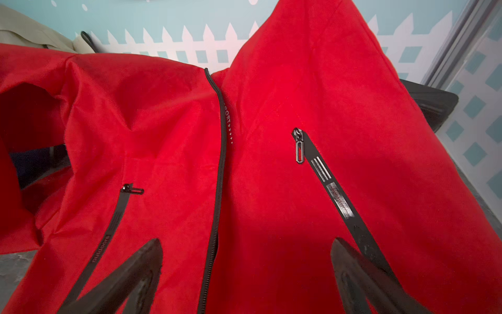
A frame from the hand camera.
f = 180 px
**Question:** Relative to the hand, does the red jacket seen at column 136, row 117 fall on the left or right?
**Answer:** left

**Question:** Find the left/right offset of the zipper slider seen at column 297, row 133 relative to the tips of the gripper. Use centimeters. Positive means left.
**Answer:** -6

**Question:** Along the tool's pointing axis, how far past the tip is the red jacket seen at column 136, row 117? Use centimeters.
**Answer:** 19

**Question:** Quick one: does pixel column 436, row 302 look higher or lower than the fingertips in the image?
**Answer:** lower

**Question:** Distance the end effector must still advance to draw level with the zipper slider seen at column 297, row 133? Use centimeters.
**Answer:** 13

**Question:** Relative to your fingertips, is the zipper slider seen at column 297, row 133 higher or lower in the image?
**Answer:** higher

